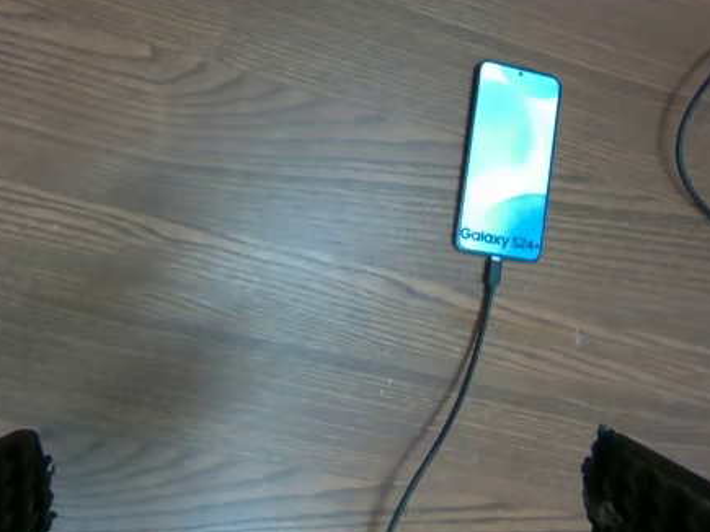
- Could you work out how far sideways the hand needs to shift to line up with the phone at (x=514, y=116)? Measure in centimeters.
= 17.3 to the right
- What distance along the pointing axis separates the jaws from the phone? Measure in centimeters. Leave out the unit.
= 37.4
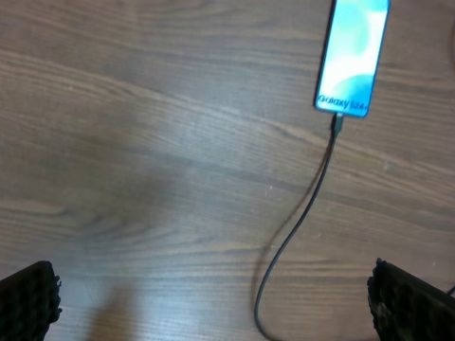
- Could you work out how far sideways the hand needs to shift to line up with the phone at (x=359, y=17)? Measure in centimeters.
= 19.7 to the right
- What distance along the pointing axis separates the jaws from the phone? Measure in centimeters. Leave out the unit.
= 36.6
